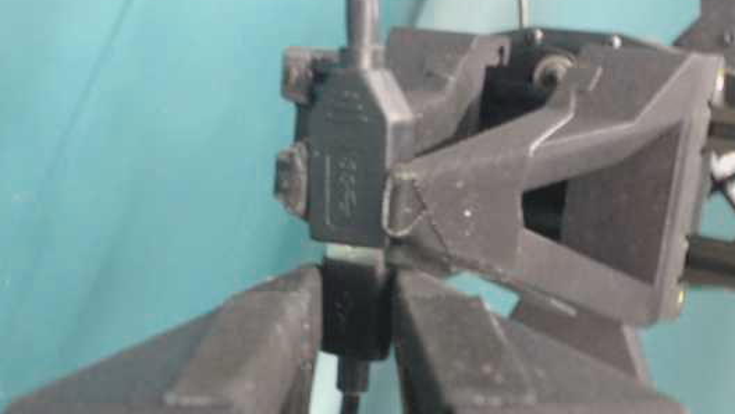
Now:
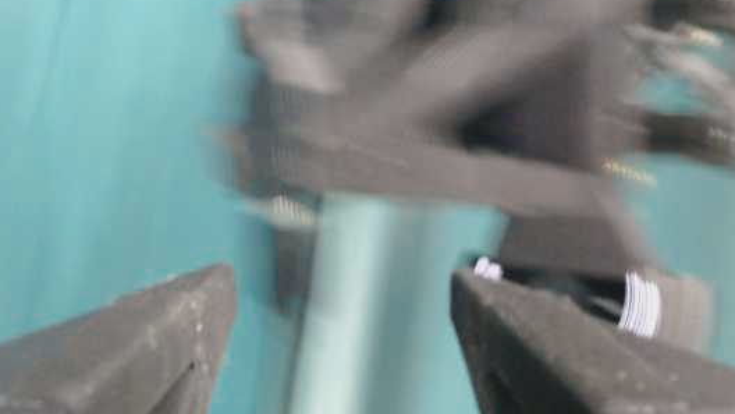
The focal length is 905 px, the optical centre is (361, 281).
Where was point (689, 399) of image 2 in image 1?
on the gripper
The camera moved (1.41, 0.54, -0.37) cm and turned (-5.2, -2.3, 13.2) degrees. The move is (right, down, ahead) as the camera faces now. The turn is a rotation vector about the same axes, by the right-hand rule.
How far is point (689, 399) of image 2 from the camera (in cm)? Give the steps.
In image 1: it moves with the camera, so can't triangulate
Depth by eye ≈ 8.2 cm
